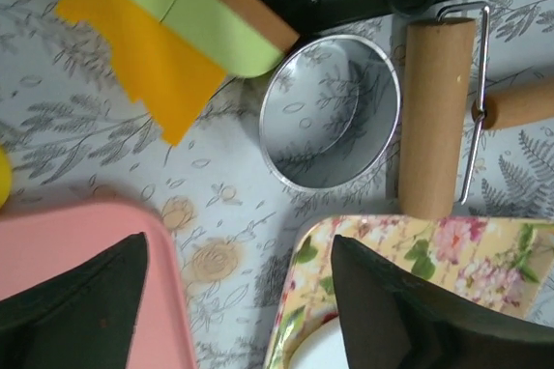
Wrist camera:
- The wooden double roller seen at 526,103, relative to the gripper: left side or right side?
= right
- How far is the wooden rolling pin seen at 438,39 from the end effector fingertips? Use cm. Number only.
= 13.6
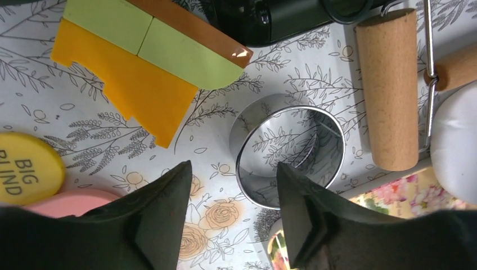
- The wooden handle seen at 456,67, relative to the gripper: left side or right side?
= right
